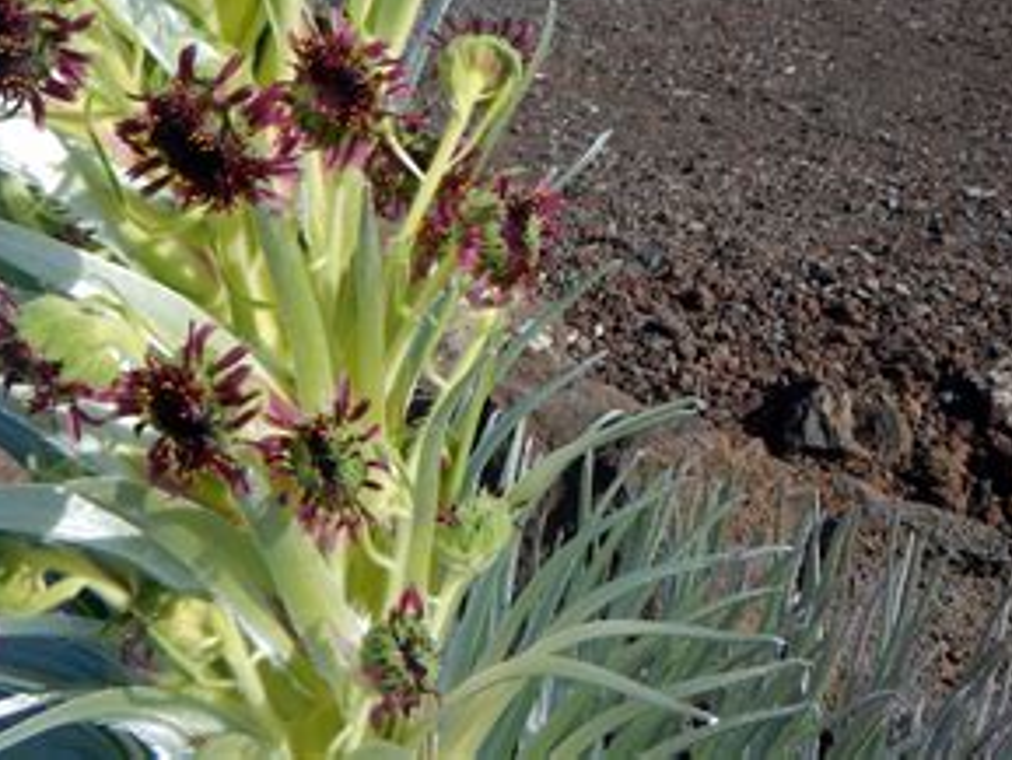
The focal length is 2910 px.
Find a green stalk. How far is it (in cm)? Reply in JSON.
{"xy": [295, 309], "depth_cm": 72.4}
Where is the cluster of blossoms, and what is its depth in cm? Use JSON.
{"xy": [211, 425], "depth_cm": 68.5}
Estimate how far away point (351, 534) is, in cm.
74.0
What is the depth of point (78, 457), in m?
0.720
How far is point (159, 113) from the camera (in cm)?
68.3
